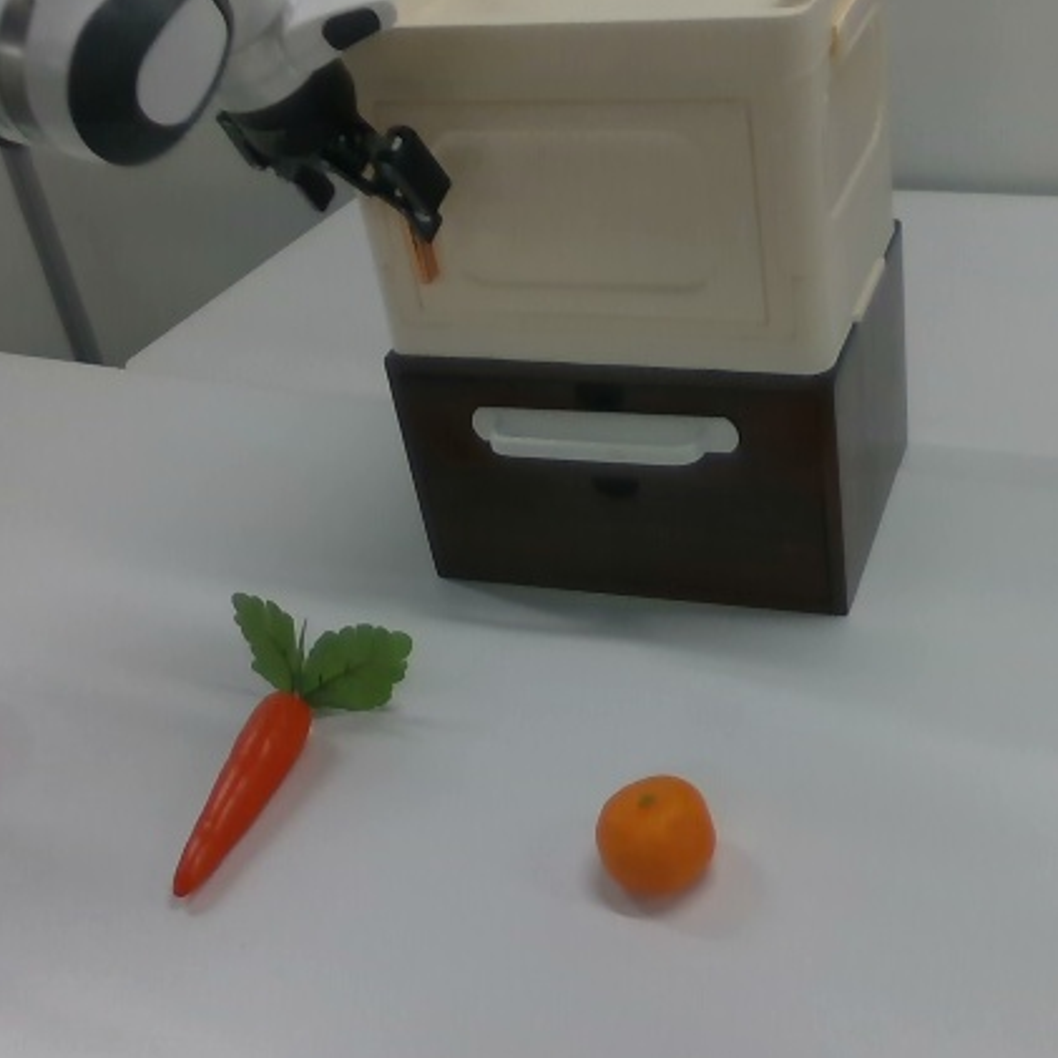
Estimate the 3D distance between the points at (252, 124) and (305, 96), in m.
0.038
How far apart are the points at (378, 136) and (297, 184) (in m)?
0.113
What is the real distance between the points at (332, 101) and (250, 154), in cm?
12.6
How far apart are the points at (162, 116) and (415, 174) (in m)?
0.212
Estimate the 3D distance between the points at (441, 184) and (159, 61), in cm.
25.1
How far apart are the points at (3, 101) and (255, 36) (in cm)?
14.2
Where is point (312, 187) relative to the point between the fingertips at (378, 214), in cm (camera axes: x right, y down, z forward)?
-4.4, -1.8, -0.3
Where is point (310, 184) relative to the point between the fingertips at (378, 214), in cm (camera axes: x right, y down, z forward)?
-4.5, -1.9, -0.6
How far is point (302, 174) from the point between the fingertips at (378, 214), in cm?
5.6
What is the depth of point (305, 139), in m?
0.915
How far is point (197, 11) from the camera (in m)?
0.762
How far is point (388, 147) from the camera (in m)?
0.932
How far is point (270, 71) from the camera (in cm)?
85.5
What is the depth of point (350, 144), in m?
0.939
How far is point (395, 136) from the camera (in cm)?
93.4
